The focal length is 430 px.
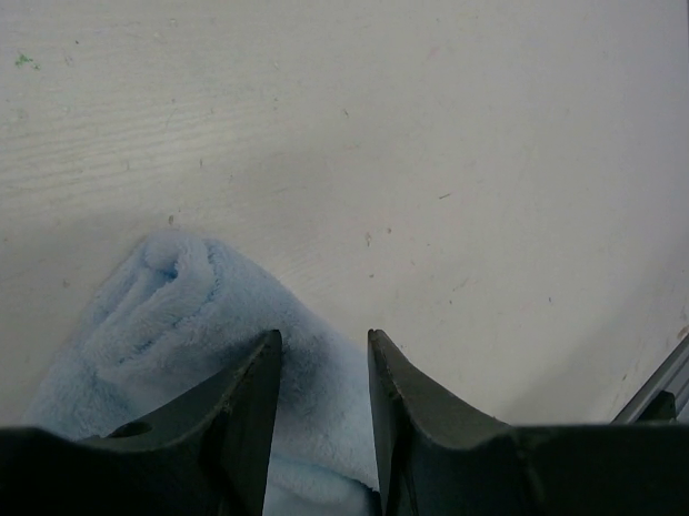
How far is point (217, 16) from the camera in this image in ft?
0.60

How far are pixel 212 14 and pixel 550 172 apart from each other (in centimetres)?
25.8

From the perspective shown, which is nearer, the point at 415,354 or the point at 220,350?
the point at 220,350

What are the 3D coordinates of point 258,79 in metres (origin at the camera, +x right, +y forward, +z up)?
(-0.038, 0.194, 0.080)

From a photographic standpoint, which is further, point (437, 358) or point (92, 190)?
point (437, 358)

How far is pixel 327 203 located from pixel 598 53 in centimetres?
29.1

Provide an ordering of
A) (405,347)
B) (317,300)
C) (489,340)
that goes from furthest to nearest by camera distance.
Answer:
(489,340) → (405,347) → (317,300)

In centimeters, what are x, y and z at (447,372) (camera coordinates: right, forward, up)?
(6.6, 27.6, -7.4)

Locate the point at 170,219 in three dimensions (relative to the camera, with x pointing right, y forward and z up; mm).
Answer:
(-71, 177, 16)

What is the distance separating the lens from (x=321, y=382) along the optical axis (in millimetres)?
154

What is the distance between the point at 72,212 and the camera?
0.16 meters

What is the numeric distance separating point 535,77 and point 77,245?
303 mm

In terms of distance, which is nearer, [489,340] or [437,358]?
[437,358]

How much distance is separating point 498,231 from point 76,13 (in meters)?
0.25

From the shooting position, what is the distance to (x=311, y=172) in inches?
8.35

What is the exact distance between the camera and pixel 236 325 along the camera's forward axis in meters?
0.14

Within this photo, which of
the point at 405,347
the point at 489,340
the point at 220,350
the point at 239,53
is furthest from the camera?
the point at 489,340

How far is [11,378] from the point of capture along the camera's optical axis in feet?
0.49

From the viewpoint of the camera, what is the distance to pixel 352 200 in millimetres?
226

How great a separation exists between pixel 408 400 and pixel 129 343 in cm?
9.0

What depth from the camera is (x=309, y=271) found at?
21.5 centimetres

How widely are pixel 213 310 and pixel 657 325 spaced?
0.50 metres

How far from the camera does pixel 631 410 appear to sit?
1.416 ft
